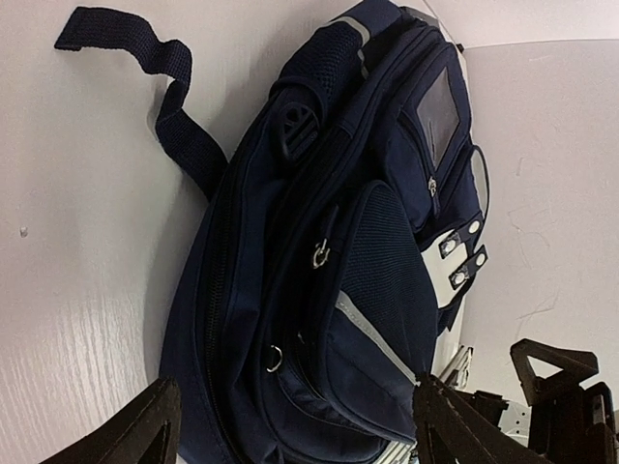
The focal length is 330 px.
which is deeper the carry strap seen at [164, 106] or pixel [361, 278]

The more distant is pixel [361, 278].

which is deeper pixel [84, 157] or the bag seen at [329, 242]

The more distant is the bag seen at [329, 242].

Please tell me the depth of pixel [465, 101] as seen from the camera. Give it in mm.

Pixel [465, 101] sits about 300 millimeters away.

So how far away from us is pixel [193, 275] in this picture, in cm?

That's 14.5 centimeters.

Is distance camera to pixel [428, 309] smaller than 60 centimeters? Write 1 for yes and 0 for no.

1

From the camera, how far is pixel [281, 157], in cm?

Close to 17.4 centimeters.

